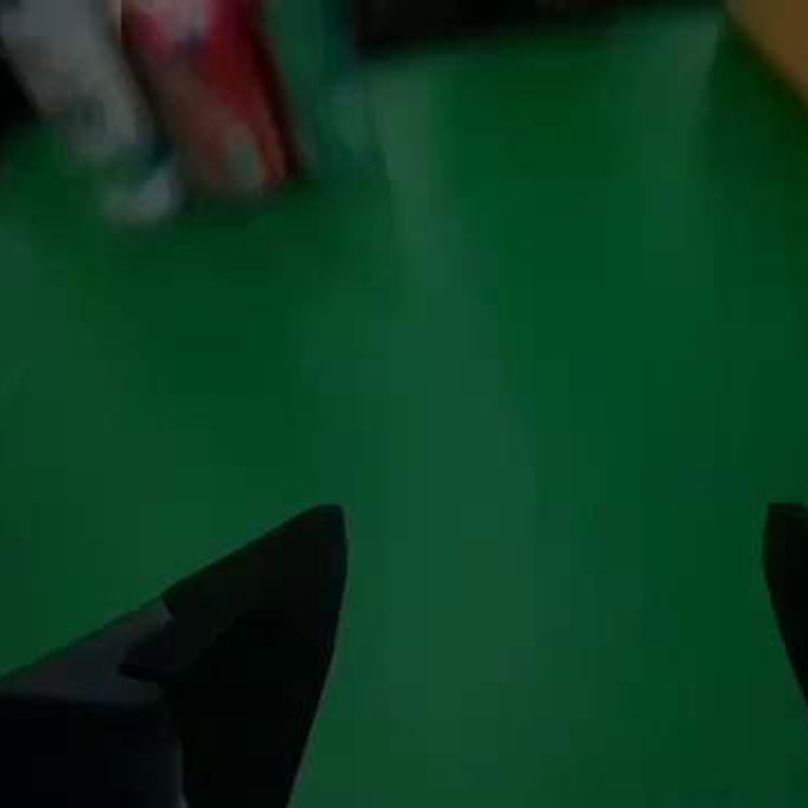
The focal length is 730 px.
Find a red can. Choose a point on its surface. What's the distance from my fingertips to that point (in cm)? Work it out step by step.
Where the fingertips would meet: pixel (541, 530), depth ≈ 10.9 cm
Red can: pixel (196, 37), depth ≈ 36.5 cm
Forward = object depth - fingertip depth = 36.5 - 10.9 = 25.6 cm
Right of the fingertips ≈ -15.0 cm
Down from the fingertips ≈ -20.6 cm
Distance = sqrt(forward^2 + right^2 + down^2) = sqrt(25.6^2 + (-15.0)^2 + (-20.6)^2) = 36.1 cm
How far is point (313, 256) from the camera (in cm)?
42.2
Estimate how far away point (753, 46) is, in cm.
49.8
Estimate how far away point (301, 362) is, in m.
0.379
